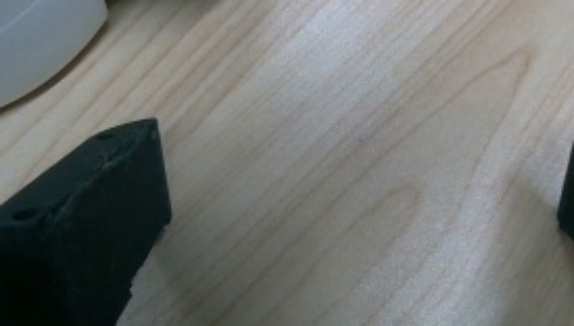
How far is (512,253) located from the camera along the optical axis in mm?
94

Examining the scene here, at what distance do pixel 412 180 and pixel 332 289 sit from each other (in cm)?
3.0

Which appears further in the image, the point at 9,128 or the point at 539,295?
the point at 9,128

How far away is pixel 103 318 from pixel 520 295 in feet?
0.260

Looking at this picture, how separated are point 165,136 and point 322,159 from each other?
3.8 cm

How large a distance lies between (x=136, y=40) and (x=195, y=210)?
51 mm

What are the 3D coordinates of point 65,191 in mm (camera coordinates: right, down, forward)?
(-31, 4, 67)

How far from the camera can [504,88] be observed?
109 mm

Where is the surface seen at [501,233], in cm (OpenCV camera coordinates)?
(4.8, 1.6, 9.6)

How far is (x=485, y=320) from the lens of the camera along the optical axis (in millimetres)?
90

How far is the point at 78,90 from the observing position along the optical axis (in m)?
0.119

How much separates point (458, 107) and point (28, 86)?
10.5 centimetres

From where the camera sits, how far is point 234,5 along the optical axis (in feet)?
0.412

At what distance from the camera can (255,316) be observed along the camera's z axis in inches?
3.74

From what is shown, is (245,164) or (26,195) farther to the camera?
(245,164)

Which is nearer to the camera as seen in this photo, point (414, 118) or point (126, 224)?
point (126, 224)

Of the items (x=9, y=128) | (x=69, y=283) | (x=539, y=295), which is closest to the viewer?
(x=69, y=283)

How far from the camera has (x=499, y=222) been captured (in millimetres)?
97

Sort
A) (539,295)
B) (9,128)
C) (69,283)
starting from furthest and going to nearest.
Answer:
1. (9,128)
2. (539,295)
3. (69,283)

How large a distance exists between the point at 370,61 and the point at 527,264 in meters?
0.061

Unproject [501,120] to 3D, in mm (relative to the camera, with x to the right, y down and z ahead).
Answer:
(53, -11, 106)

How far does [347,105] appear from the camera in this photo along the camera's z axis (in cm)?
11.1

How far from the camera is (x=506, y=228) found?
0.316ft
